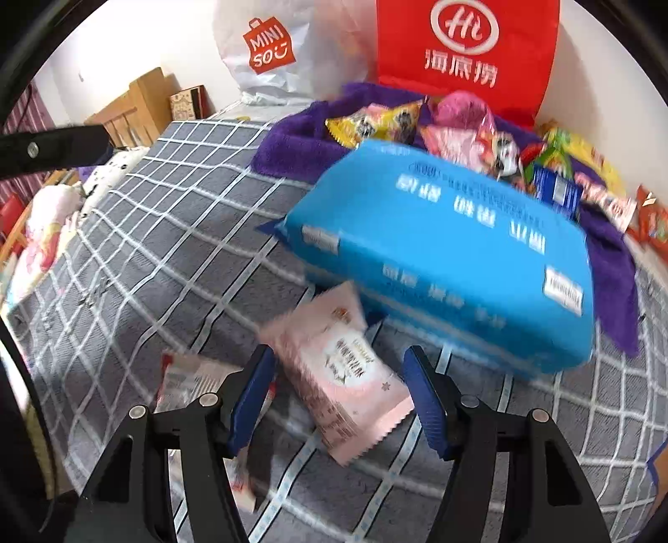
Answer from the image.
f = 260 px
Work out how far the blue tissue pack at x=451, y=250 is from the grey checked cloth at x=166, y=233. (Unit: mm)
roughly 221 mm
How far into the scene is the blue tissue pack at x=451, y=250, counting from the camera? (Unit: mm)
95 mm.
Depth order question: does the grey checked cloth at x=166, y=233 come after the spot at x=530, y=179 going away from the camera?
Yes
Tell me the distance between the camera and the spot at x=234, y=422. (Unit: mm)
66 mm, roughly.
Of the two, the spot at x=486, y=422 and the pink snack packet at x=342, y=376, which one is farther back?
The pink snack packet at x=342, y=376 sits farther back.
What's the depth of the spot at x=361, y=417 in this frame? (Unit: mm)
Roughly 106 mm from the viewpoint.
